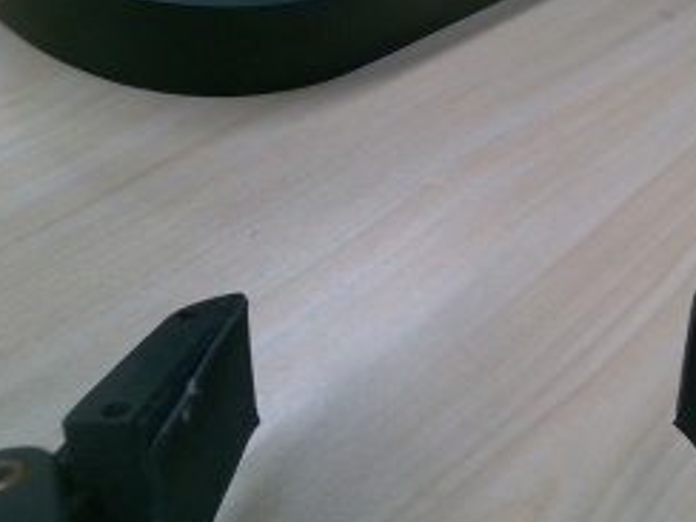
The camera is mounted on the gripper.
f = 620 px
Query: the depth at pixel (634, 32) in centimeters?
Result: Pixel (634, 32) has a depth from the camera of 21.0 cm.
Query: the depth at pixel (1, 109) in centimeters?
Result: The distance from the camera to pixel (1, 109) comes out to 16.6 cm.
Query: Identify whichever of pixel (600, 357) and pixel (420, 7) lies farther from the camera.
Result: Checking pixel (600, 357) against pixel (420, 7), the farther from the camera turns out to be pixel (420, 7).
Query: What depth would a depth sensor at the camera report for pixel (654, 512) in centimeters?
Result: Relative to the camera, pixel (654, 512) sits at a depth of 12.7 cm.
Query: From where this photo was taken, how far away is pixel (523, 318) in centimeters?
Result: The z-distance from the camera to pixel (523, 318) is 14.9 cm.
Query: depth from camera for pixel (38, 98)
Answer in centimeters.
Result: The distance from the camera to pixel (38, 98) is 16.9 cm.
